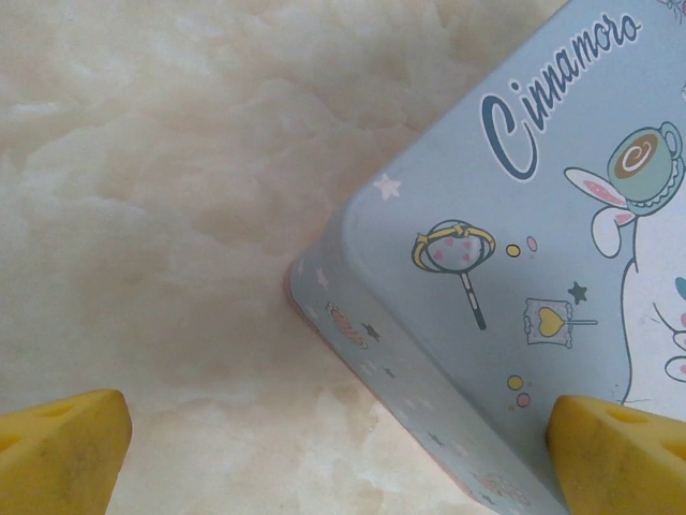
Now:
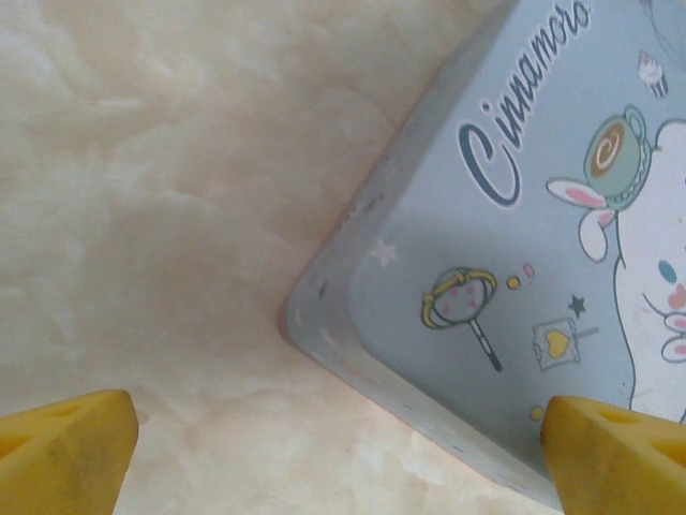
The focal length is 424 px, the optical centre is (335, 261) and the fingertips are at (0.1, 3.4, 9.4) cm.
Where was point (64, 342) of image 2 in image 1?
out of view
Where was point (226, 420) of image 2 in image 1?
[157, 434]
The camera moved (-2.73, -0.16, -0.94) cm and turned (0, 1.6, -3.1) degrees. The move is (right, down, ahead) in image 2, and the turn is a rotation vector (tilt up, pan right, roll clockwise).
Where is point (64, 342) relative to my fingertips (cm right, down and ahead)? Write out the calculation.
Same point in image 1: out of view, so can't triangulate
Depth ≈ 13.1 cm
Right of the camera ≈ -8.5 cm
Down from the camera ≈ 2.6 cm
From the fingertips = (right, down, depth) - fingertips = (-8.5, 2.6, 13.1) - (0.1, 3.4, 9.4) = (-8.6, -0.8, 3.7) cm
If I closed now, would that point be between the fingertips? no
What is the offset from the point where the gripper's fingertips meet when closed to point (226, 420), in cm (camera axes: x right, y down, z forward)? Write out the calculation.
Same point in image 1: (157, 434)
Lens distortion: small
Corrected for the turn = (157, 434) rotated by (0, -1.6, 3.1) degrees = (134, 426)
Shift in x = 134 - 226 = -92 px
Pixels from centre = 134 - 335 = -201 px
Depth = (focal length * move right - pixels from centre * move ahead) / shift = (424 * (-2.73) - (-201) * (-0.94)) / (-92) = (-1157.52 - 188.94) / (-92) = -1346.46 / (-92) = 14.6 cm
Right of the camera = (x - centre x) * depth / focal length = (226 - 335) * 14.6 / 424 = -3.8 cm
Down from the camera = (y - centre y) * depth / focal length = (420 - 261) * 14.6 / 424 = 5.5 cm
From the fingertips = (right, down, depth) - fingertips = (-3.8, 5.5, 14.6) - (0.1, 3.4, 9.4) = (-3.9, 2.1, 5.2) cm
If I closed now, would that point be between the fingertips? no
